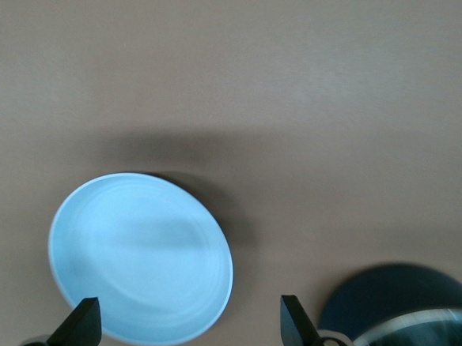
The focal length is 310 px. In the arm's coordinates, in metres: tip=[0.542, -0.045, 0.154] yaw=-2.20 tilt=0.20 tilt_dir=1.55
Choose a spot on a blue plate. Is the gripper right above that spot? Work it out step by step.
Blue plate: pixel (135, 244)
Where the gripper would land: (224, 213)
Offset right in the image: about -0.099 m
Offset up in the image: about -0.040 m
Image right, in the arm's axes = (cos(yaw), sin(yaw)) = (cos(-2.20), sin(-2.20)) = (-0.589, -0.808)
Image up, in the arm's axes = (-sin(yaw), cos(yaw)) = (0.808, -0.589)
Move = offset right * image right + offset up * image up = -0.099 * (-0.589, -0.808) + (-0.040) * (0.808, -0.589) = (0.026, 0.104) m
Target = tip + move = (0.542, -0.045) + (0.026, 0.104) = (0.568, 0.059) m
Length of the move = sqrt(0.026^2 + 0.104^2) = 0.107 m
Lined up (within 0.02 m)? 0.107 >= 0.02, so no
